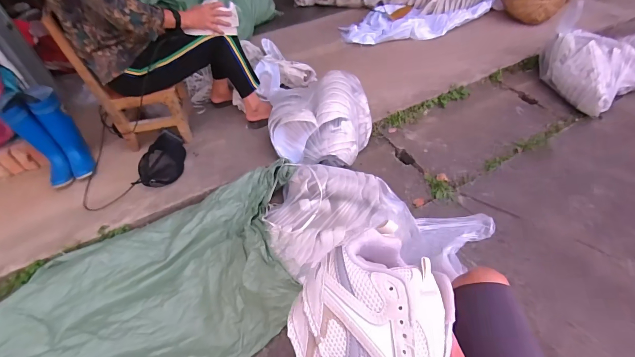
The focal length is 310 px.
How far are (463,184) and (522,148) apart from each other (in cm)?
36.8

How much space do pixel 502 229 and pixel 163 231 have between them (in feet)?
3.874

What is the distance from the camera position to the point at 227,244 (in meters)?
0.971

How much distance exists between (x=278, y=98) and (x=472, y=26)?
5.104 feet

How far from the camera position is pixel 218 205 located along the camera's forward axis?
3.538 ft

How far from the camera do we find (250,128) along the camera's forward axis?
144.1cm

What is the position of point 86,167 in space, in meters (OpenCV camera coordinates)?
(-0.971, -0.048, 1.313)

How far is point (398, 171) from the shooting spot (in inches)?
52.36

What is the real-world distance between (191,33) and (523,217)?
4.625ft

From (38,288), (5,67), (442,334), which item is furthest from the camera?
(5,67)

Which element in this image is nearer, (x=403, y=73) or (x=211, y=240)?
(x=211, y=240)

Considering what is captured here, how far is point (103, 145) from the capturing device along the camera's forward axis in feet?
4.265

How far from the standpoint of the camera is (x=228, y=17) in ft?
3.749

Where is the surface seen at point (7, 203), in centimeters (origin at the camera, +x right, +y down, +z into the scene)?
(-117.0, 9.3, 117.7)

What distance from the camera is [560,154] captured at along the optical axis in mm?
1366

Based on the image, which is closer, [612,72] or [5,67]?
[5,67]

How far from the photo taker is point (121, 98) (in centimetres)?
118.8

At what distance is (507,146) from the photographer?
1.400 meters

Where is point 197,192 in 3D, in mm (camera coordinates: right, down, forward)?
(-468, 55, 1216)

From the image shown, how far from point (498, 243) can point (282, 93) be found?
1013 mm

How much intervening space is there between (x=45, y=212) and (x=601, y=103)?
2.418 metres

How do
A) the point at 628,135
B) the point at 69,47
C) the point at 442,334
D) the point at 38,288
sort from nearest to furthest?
the point at 442,334 → the point at 38,288 → the point at 69,47 → the point at 628,135
